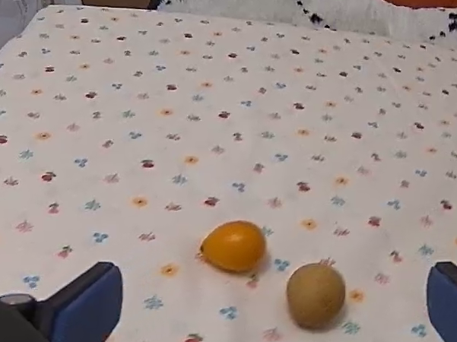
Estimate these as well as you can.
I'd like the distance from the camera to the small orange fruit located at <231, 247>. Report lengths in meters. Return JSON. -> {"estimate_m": 0.249}
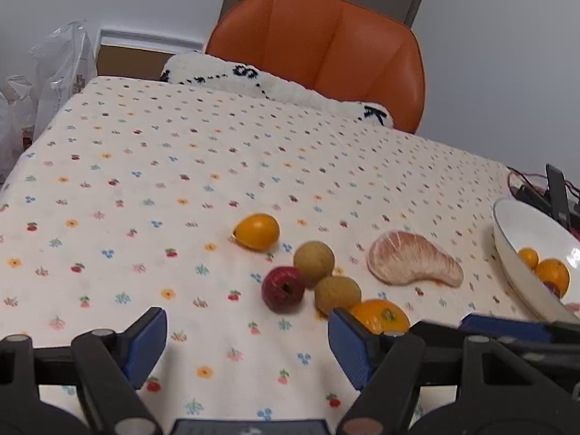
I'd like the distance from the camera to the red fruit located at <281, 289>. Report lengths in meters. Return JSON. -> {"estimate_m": 0.206}
